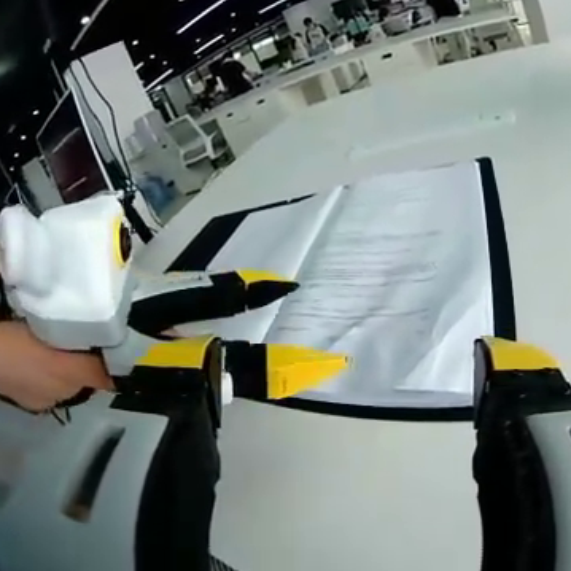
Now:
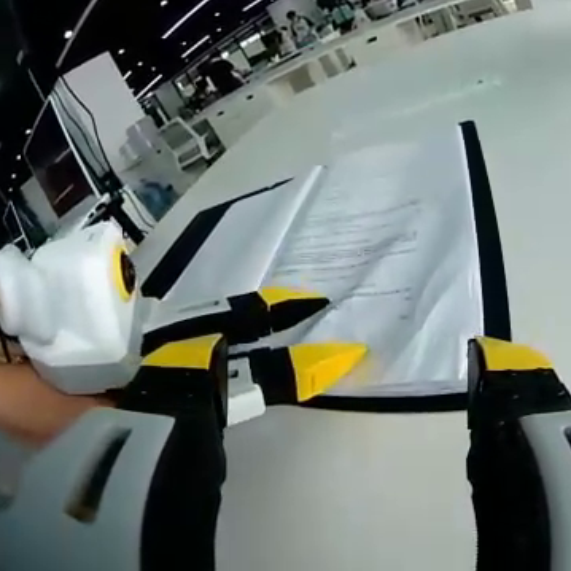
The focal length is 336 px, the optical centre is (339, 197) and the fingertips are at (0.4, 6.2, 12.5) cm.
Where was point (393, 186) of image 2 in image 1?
[413, 214]
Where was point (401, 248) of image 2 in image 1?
[421, 277]
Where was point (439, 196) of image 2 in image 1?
[457, 228]
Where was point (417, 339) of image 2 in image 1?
[433, 355]
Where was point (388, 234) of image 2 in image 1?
[408, 260]
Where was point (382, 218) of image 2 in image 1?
[402, 243]
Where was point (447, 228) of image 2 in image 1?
[464, 258]
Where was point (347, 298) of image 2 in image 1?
[368, 317]
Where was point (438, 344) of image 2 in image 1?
[453, 360]
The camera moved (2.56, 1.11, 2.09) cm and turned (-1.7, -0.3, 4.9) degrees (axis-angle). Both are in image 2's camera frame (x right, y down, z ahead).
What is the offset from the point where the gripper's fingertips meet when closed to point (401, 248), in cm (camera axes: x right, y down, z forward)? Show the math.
Match in image 1: (421, 277)
Lens distortion: too large to triangulate
Depth ≈ 24.0 cm
Right of the camera = (x − centre x) × depth / focal length = (401 − 339) × 24.0 / 336 = 4.4 cm
Down from the camera = (y − centre y) × depth / focal length = (248 − 197) × 24.0 / 336 = 3.6 cm
Offset = (right, down, depth) − fingertips = (4.4, 3.6, 24.0) − (0.4, 6.2, 12.5) = (4.0, -2.6, 11.5) cm
Would closing now pinch that exact spot? no
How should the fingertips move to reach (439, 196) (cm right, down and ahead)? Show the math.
Match in image 1: (457, 228)
Lens distortion: small
Without the rotation = (457, 228) rotated by (1.7, 0.3, -4.9) degrees = (461, 208)
Shift in x = 461 − 439 = 22 px
Pixels from centre = 461 − 339 = 122 px
Depth = (focal length × move right − pixels from centre × move ahead) / shift = (336 × 2.56 − 122 × 2.09) / 22 = (860.16 − 254.98) / 22 = 605.18 / 22 = 27.5 cm
Right of the camera ≈ 8.4 cm
Down from the camera ≈ -0.1 cm
Offset = (right, down, depth) − fingertips = (8.4, -0.1, 27.5) − (0.4, 6.2, 12.5) = (8.0, -6.3, 15.0) cm
Would closing now pinch that exact spot? no
